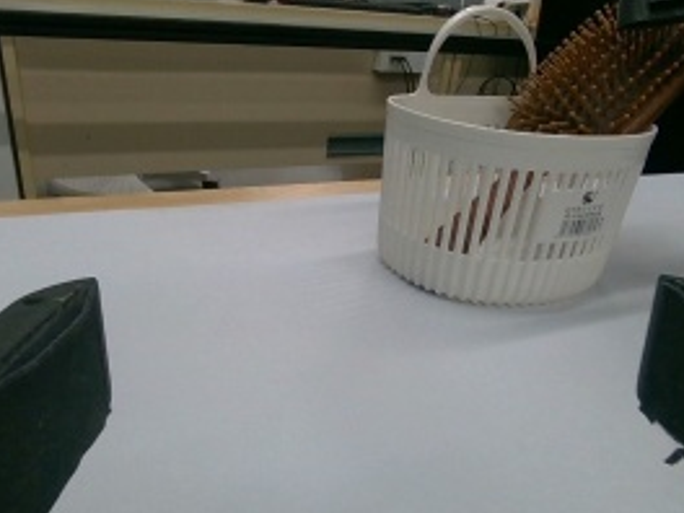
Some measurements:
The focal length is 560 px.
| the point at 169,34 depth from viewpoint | 1.01 m |
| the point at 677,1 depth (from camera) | 0.32 m |
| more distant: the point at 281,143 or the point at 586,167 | the point at 281,143 |
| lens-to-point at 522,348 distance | 0.29 m |
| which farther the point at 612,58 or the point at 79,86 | the point at 79,86 |
